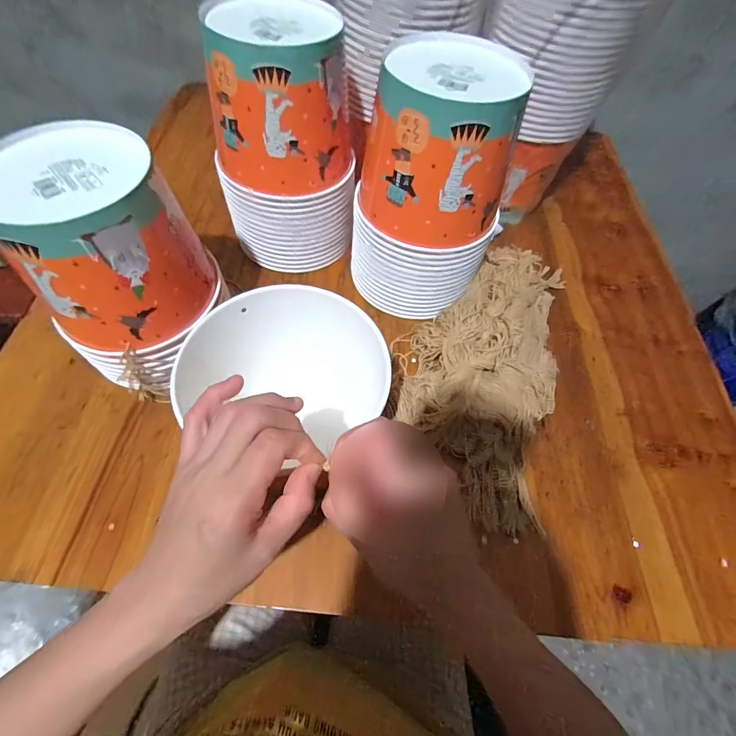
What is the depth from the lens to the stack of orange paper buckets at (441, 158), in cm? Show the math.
Edges: (466, 36), (399, 318)
True size parallel to the image plane ≈ 32.2 cm
Size in pixels = √((466 - 399)² + (318 - 36)²) = 290 px
Focal length ≈ 380 px
Distance = focal length × true size / size in pixels = 380 × 32.2 / 290 = 42.2 cm
